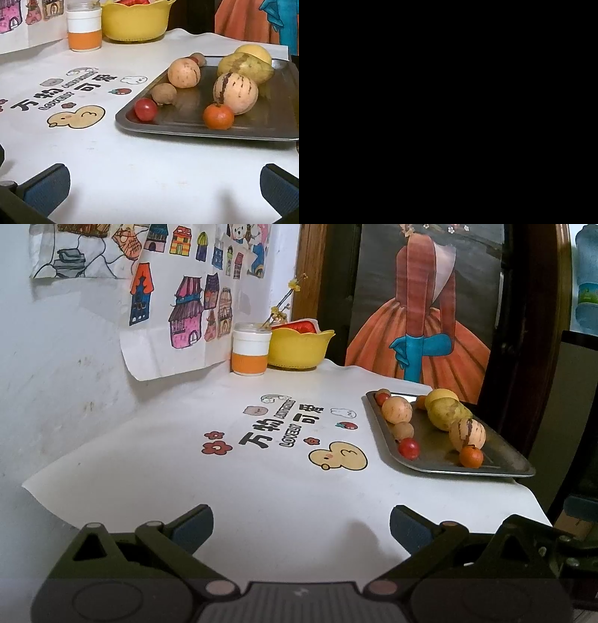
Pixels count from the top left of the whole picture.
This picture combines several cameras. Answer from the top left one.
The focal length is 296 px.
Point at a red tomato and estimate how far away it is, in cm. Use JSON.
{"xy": [146, 109], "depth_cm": 31.0}
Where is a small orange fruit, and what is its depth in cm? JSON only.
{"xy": [218, 116], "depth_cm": 27.6}
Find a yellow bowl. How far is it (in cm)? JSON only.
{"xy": [136, 21], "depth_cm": 67.6}
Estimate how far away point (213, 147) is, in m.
0.27
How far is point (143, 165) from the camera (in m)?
0.24
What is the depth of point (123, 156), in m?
0.25
